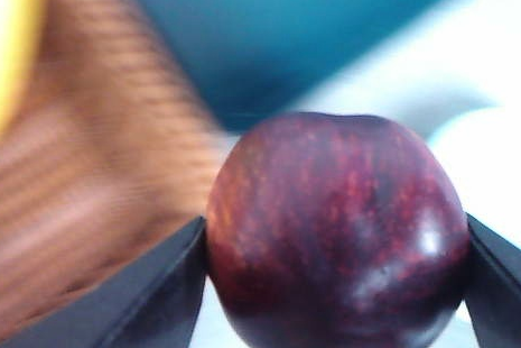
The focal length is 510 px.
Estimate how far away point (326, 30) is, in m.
0.339
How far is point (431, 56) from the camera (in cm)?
35.1
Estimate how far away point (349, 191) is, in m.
0.094
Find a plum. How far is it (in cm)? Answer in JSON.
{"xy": [337, 240], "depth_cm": 9.1}
